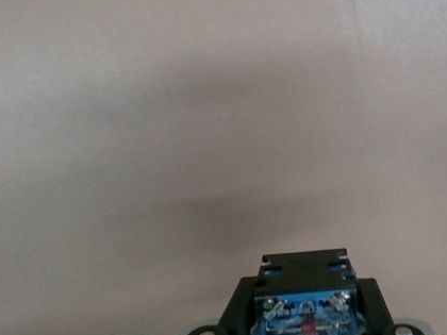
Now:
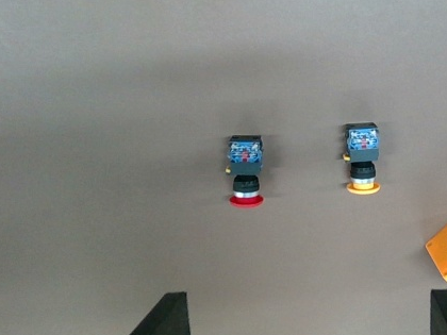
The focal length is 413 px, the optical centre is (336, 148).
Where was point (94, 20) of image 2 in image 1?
[251, 77]
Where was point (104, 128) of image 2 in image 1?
[272, 231]
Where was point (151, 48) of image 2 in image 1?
[337, 106]
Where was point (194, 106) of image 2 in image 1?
[401, 184]
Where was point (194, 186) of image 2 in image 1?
[402, 296]
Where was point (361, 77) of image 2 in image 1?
out of view
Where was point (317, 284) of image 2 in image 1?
out of view
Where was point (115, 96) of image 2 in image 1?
[286, 184]
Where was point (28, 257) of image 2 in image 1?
out of view
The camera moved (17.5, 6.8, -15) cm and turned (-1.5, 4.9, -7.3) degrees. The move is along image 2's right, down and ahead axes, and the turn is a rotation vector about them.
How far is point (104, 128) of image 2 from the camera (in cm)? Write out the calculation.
In image 1: (272, 231)
Lens distortion: small
Without the rotation = (272, 231) rotated by (1.5, -4.9, 7.3) degrees = (226, 210)
Shift in x = 226 - 104 = 122 px
Pixels from centre = 226 - 336 = -110 px
Depth = (focal length · move right - pixels from centre · move ahead) / shift = (413 · 17.5 - (-110) · (-15)) / 122 = (7227.5 - 1650) / 122 = 5577.5 / 122 = 45.7 cm
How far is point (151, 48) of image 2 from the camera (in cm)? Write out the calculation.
In image 1: (337, 106)
Lens distortion: small
Without the rotation = (337, 106) rotated by (1.5, -4.9, 7.3) degrees = (308, 93)
Shift in x = 308 - 151 = 157 px
Pixels from centre = 308 - 336 = -28 px
Depth = (focal length · move right - pixels from centre · move ahead) / shift = (413 · 17.5 - (-28) · (-15)) / 157 = (7227.5 - 420) / 157 = 6807.5 / 157 = 43.4 cm
